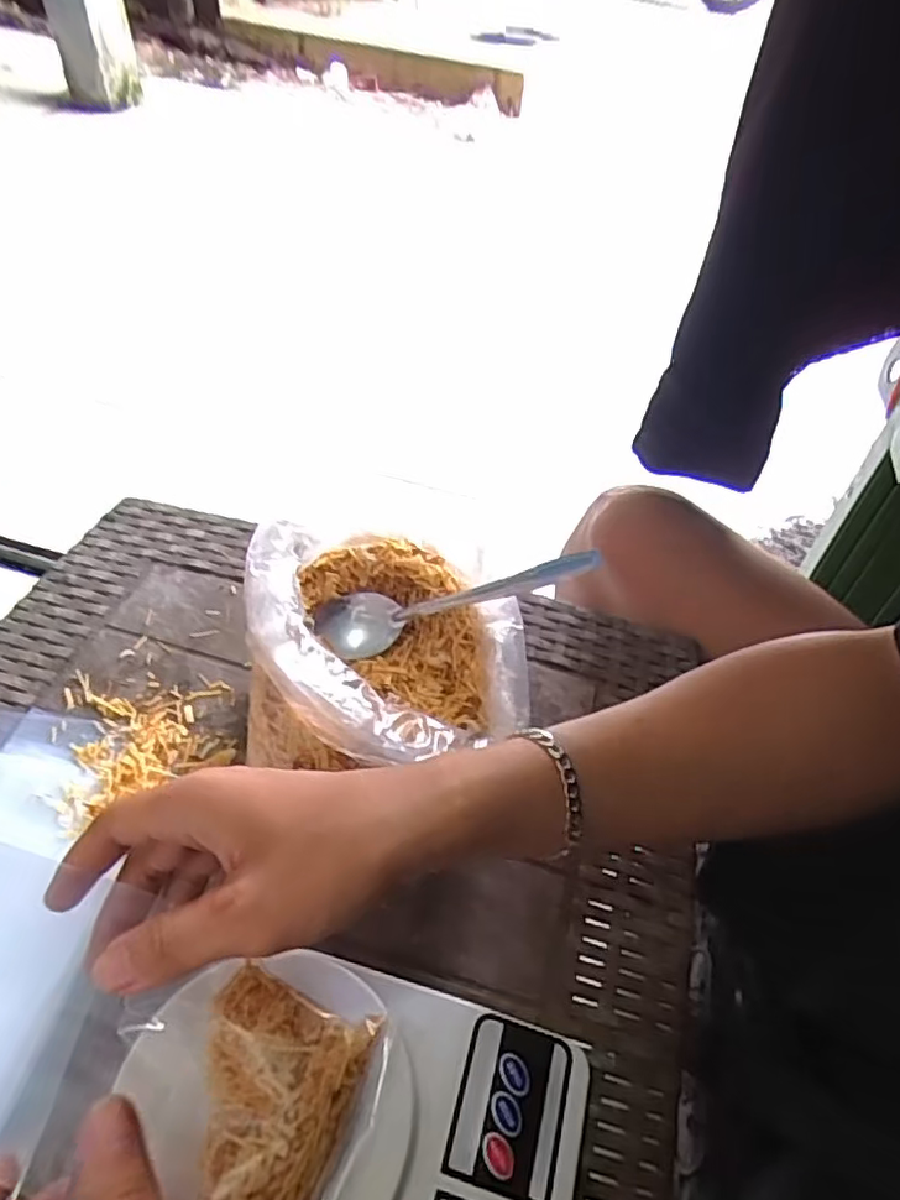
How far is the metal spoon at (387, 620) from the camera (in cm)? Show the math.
Edge pixels: (321, 641), (592, 551)
True size across the line of sight ~ 15.3 cm
Size in pixels = sqrt((592 - 321)**2 + (641 - 551)**2) = 286 px
Focal length ~ 730 px
Depth = focal length * true size / size in pixels = 730 * 15.3 / 286 = 39.1 cm
